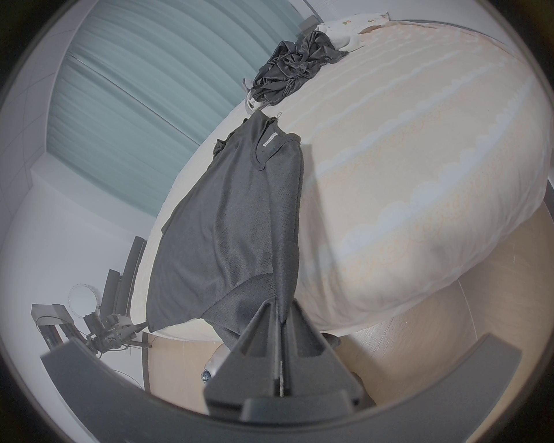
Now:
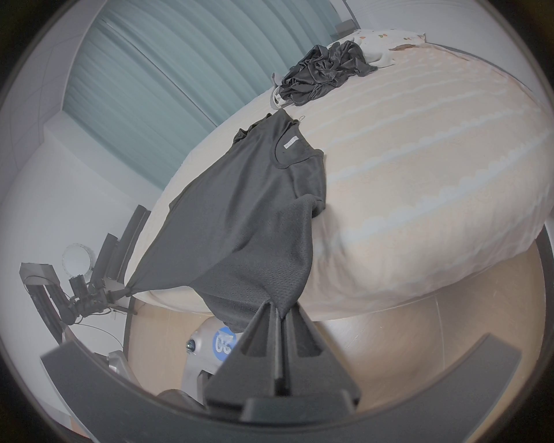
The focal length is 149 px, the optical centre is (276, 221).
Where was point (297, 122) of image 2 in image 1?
[275, 119]
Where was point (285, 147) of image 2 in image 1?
[264, 146]
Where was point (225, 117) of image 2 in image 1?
[206, 134]
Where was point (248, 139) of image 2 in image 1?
[227, 149]
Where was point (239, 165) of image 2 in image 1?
[220, 177]
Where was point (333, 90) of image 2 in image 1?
[307, 82]
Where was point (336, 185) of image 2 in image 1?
[332, 174]
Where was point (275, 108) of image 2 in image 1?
[251, 112]
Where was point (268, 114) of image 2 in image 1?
[245, 119]
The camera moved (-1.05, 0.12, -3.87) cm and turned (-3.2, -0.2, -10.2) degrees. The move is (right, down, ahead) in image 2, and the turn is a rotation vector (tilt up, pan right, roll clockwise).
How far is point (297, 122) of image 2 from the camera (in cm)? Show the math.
Match in image 1: (275, 119)
Lens distortion: too large to triangulate
Depth ≈ 31.0 cm
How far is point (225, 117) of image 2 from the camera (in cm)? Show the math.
Match in image 1: (206, 134)
Lens distortion: too large to triangulate
Depth ≈ 144.5 cm
